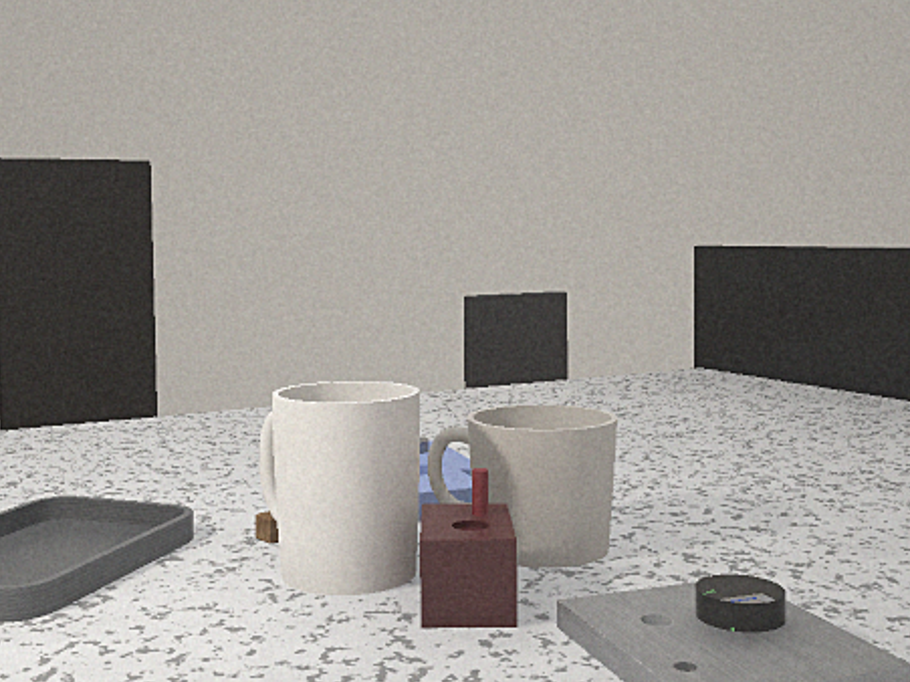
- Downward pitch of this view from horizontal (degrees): 6 deg
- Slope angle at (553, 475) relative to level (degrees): 86 deg
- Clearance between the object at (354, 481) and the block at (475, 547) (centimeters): 0.6 centimeters
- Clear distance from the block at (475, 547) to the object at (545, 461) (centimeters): 2.5 centimeters
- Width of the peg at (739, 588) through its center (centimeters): 4.3 centimeters
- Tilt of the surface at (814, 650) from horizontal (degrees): 0 deg
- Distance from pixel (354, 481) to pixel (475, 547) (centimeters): 8.5 centimeters
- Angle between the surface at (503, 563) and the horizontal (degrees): 90 deg
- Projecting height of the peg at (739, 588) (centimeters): 1.4 centimeters
